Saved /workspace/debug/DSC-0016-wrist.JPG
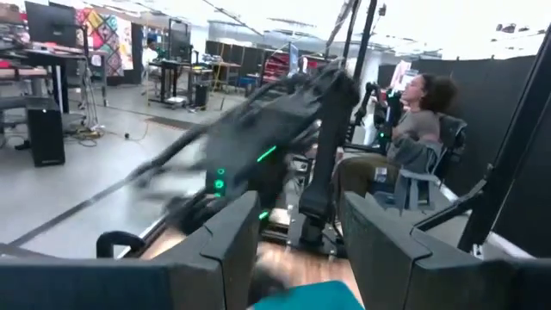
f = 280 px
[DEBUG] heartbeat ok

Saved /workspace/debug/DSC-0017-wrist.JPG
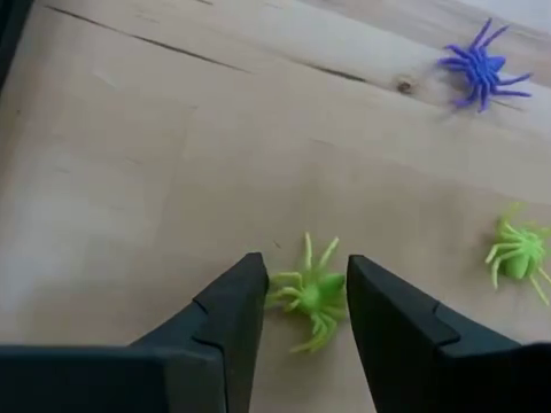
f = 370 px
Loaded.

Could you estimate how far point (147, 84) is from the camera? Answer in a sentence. Point (147, 84) appears at a camera distance of 0.1 meters.
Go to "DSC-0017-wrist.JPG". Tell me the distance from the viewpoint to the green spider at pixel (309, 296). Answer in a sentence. From where the picture was taken, the green spider at pixel (309, 296) is about 0.1 meters away.
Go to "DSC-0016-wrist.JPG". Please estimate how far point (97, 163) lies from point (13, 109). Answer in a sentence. The segment joining point (97, 163) and point (13, 109) has a length of 1.3 meters.
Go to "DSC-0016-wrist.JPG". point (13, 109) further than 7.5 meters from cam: no
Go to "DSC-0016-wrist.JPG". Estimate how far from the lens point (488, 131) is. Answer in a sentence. Point (488, 131) sits 3.1 meters from the camera.
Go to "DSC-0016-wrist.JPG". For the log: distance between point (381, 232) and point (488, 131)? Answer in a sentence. The real-world distance between point (381, 232) and point (488, 131) is approximately 3.8 meters.
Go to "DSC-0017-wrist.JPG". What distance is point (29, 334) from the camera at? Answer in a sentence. The camera sees point (29, 334) at a depth of 0.1 meters.
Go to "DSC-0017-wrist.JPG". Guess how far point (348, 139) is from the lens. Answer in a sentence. The distance from the camera to point (348, 139) comes out to 0.1 meters.
